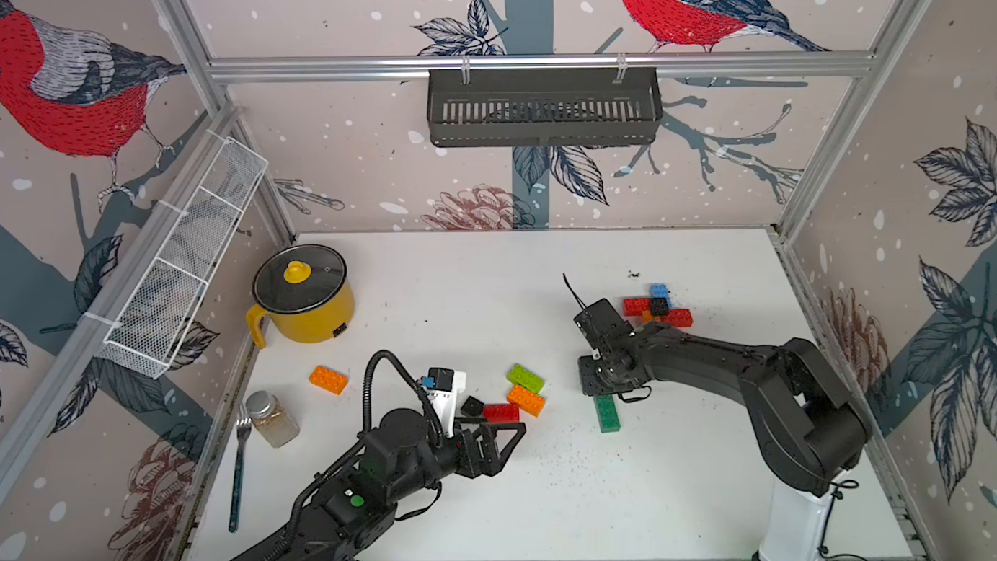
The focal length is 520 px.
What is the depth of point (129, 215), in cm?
76.8
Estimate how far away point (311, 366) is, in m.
1.005
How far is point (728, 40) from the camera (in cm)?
93.5
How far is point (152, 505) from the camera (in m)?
0.821
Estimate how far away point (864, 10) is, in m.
0.889
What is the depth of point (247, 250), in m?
1.139
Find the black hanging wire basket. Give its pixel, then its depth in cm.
(476, 107), 107.8 cm
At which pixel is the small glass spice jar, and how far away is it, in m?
(272, 420), 0.853 m
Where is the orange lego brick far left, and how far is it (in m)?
(337, 384), 0.968 m
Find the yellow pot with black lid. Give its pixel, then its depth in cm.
(303, 292), 98.6 cm
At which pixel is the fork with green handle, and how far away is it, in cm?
(242, 427), 92.5 cm
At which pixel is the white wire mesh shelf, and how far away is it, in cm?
(150, 316), 81.1 cm
